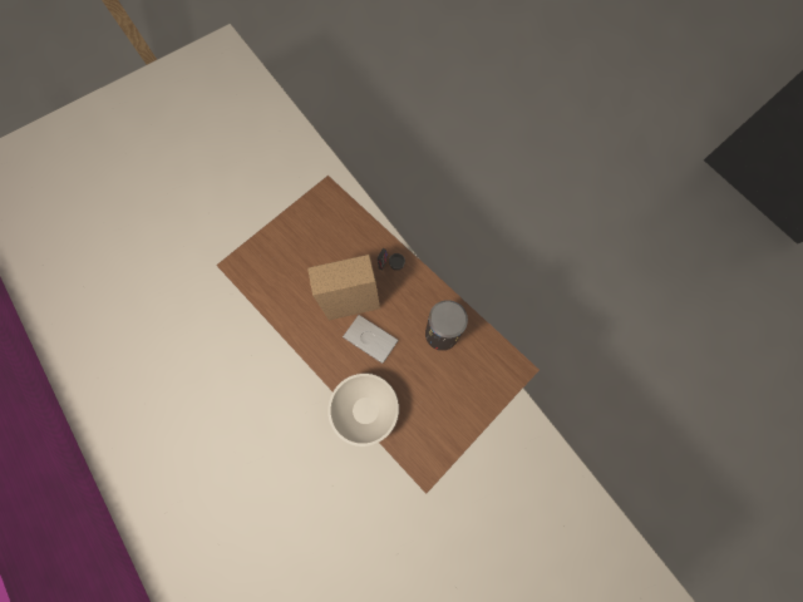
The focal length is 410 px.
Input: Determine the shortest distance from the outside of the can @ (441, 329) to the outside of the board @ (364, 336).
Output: approximately 2 in
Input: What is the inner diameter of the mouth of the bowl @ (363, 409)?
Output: approximately 4 in
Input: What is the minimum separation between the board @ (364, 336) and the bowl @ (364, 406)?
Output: approximately 2 in
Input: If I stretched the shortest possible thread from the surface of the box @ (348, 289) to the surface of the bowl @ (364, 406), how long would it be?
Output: approximately 5 in
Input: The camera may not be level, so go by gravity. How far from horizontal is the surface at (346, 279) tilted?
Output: approximately 1°
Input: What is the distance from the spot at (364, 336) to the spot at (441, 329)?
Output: approximately 7 in
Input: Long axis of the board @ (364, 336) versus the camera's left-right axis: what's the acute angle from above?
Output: approximately 33°
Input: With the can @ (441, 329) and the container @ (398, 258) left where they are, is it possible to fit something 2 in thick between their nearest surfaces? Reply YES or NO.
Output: YES
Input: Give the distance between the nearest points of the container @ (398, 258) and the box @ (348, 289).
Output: approximately 2 in
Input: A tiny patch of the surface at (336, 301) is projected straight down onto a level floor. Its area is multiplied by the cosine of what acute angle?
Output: approximately 90°
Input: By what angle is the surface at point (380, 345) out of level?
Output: approximately 1°
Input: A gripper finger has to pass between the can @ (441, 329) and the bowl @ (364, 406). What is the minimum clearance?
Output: approximately 4 in
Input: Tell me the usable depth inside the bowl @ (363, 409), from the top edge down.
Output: approximately 2 in
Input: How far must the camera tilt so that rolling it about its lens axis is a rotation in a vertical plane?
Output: approximately 72°
